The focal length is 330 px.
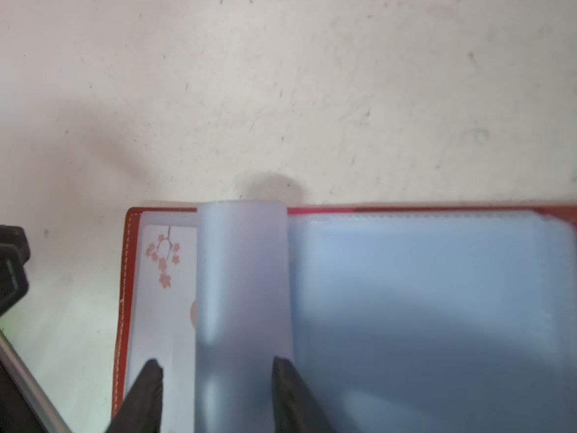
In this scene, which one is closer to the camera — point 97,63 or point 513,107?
point 513,107

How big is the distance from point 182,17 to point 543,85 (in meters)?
0.138

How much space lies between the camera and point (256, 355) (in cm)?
9.6

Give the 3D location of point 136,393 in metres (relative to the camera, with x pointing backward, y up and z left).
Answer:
(-0.075, -0.039, 0.036)

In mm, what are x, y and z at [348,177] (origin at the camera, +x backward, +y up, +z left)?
(-112, 12, -18)

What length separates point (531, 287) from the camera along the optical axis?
0.293 feet

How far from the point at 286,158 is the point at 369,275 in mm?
45

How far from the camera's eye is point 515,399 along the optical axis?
89 mm

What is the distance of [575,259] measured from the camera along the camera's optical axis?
0.286ft

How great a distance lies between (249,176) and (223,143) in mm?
19

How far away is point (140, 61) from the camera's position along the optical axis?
0.158 metres

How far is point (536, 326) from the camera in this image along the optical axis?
88mm

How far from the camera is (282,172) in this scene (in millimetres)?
121

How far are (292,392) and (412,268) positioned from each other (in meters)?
0.043

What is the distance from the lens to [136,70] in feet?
0.522

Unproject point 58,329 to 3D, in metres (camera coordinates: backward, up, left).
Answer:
(-0.167, -0.060, 0.128)

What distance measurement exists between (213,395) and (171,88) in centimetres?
12.2

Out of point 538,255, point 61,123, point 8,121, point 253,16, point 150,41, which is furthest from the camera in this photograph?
point 8,121

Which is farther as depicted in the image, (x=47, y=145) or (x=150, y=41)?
(x=47, y=145)

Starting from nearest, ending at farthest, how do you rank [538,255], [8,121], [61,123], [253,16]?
[538,255]
[253,16]
[61,123]
[8,121]

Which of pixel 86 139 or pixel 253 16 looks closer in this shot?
pixel 253 16

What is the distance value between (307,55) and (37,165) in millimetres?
191

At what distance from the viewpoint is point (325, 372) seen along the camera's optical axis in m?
0.103
